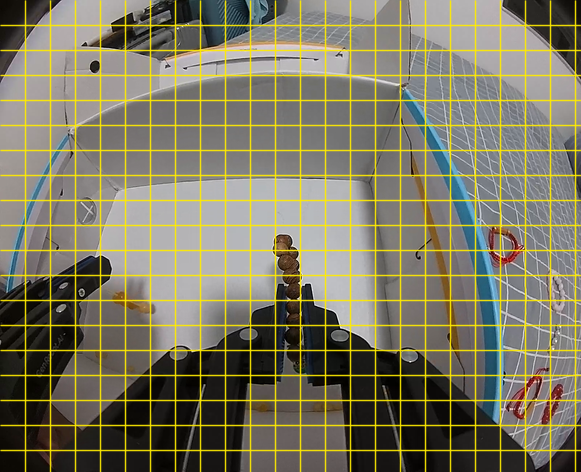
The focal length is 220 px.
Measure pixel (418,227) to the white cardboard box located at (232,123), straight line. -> 160 millimetres
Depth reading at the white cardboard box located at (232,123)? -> 162 millimetres
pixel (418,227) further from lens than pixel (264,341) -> yes
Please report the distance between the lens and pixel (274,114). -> 156 millimetres
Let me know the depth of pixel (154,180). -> 219 millimetres
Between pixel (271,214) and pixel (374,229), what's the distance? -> 98 millimetres
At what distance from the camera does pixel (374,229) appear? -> 201 millimetres
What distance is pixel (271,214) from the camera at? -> 208 millimetres
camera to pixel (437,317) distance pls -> 99 millimetres
